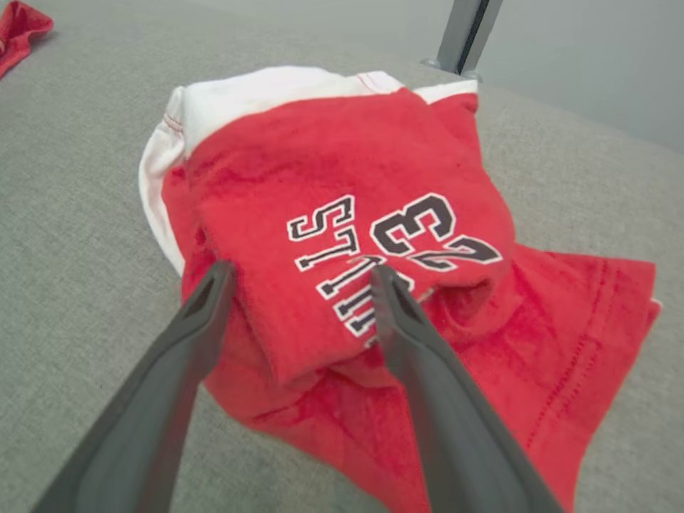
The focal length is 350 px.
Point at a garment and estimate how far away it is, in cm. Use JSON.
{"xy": [351, 158], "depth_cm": 12.4}
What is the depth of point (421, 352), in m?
0.07
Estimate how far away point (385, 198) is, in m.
0.12
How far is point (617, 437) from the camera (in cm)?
12.3
